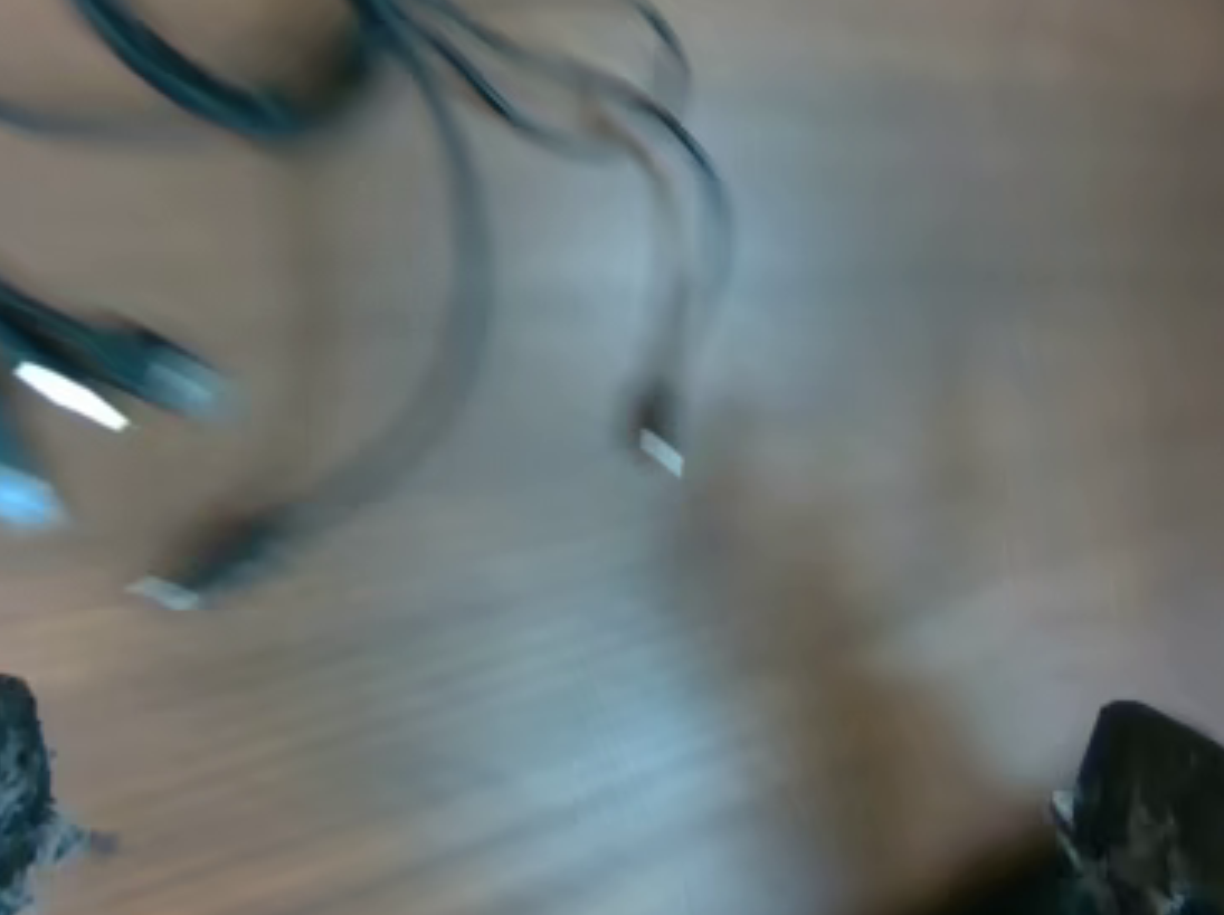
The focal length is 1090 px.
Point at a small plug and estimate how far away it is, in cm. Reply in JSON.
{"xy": [233, 551], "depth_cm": 27.7}
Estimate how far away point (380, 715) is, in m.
0.305
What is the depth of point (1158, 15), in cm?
48.9
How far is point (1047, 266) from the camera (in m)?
0.460
